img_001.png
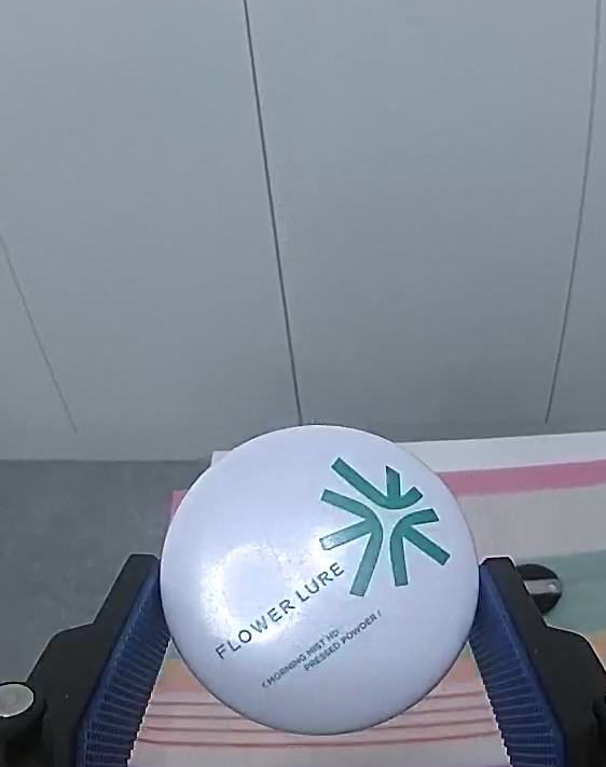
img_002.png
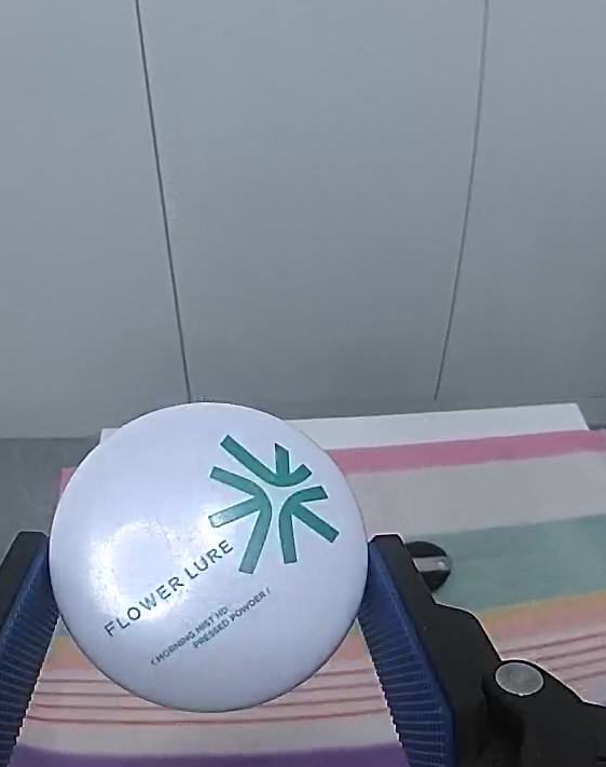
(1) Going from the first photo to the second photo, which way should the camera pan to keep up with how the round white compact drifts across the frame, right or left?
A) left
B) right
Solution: A
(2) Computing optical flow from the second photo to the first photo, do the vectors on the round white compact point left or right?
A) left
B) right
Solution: B
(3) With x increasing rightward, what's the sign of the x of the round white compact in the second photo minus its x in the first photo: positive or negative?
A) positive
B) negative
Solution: B
